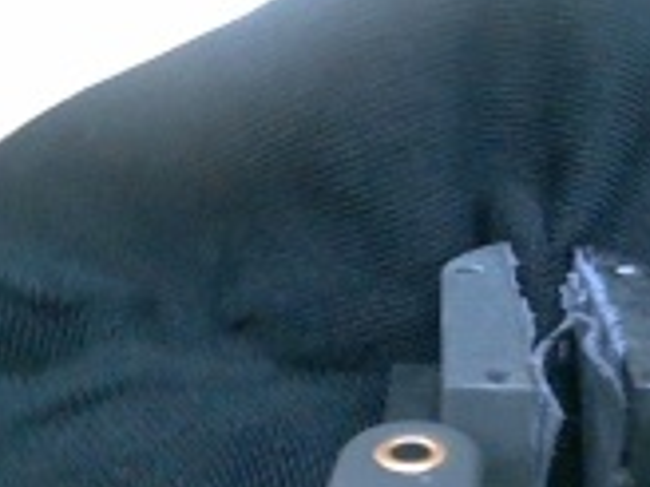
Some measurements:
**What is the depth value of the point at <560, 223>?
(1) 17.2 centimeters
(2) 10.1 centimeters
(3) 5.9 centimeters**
2

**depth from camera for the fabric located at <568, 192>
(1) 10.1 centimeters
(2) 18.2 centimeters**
1

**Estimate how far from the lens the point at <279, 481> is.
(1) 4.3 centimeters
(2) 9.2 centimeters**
2

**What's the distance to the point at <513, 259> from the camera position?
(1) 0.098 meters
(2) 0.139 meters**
1

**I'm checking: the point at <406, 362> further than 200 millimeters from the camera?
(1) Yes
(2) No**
2

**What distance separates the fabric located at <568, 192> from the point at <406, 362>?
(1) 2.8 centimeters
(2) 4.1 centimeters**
1

